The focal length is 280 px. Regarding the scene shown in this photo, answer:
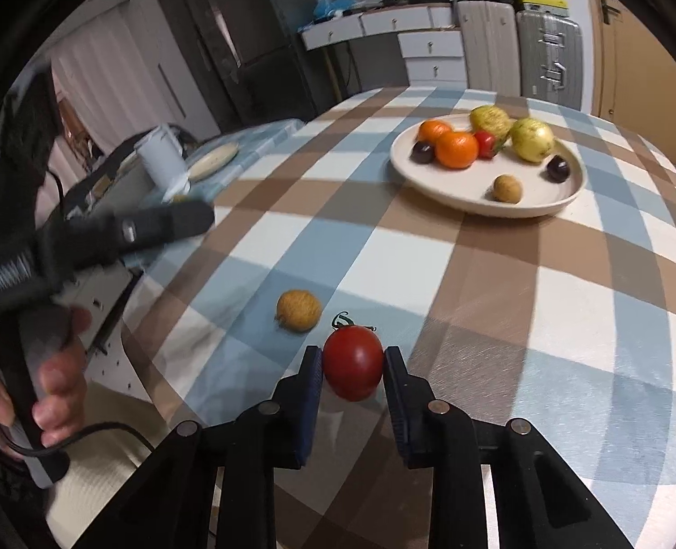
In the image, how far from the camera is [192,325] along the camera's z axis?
0.704 ft

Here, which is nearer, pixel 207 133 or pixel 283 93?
pixel 283 93

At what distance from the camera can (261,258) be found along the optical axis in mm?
242

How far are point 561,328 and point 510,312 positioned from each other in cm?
3.7

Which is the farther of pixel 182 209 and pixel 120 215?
pixel 182 209

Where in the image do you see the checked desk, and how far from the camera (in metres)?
(563, 320), 0.125 metres

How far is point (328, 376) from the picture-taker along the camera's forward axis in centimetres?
11.9

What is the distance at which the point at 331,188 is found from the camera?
282 mm

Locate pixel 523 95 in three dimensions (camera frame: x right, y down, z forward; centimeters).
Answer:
(96.1, -97.8, 97.5)

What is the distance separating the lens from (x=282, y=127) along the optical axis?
31.49 inches

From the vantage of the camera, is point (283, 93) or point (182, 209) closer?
point (182, 209)

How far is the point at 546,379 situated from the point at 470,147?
209mm

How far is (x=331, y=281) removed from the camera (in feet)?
0.654

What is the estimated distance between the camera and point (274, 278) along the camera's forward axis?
0.219 m

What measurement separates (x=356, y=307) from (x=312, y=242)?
8.2cm

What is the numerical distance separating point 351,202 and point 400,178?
5.7 centimetres

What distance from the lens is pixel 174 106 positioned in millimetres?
2300

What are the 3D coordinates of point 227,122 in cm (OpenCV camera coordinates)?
(-112.5, -155.1, 231.2)
